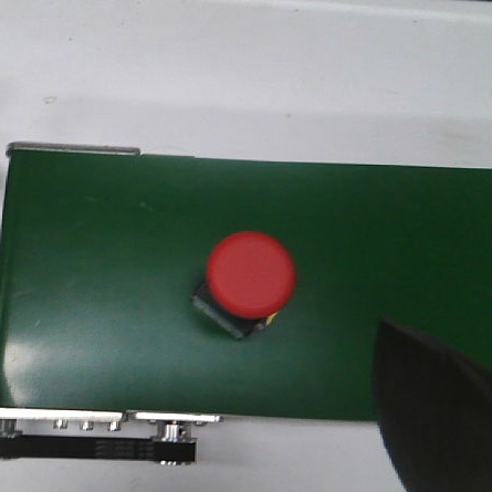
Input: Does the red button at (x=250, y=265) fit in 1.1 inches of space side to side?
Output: no
